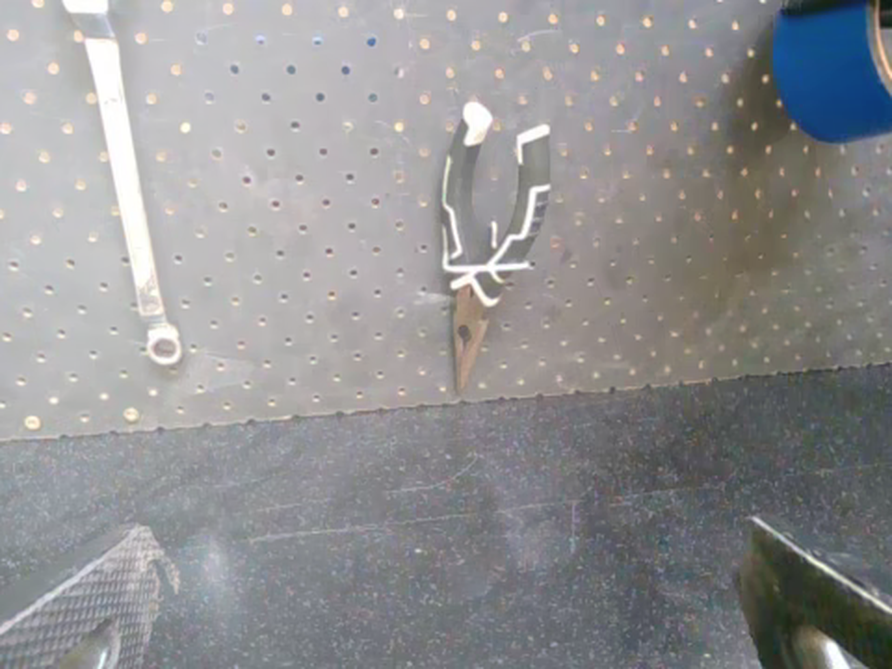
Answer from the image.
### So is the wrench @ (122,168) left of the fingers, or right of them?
left

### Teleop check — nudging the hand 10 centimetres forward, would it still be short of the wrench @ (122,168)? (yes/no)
yes

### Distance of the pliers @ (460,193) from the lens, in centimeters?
32.0 centimetres

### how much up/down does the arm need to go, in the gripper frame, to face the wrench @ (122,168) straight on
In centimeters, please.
1.9 centimetres up

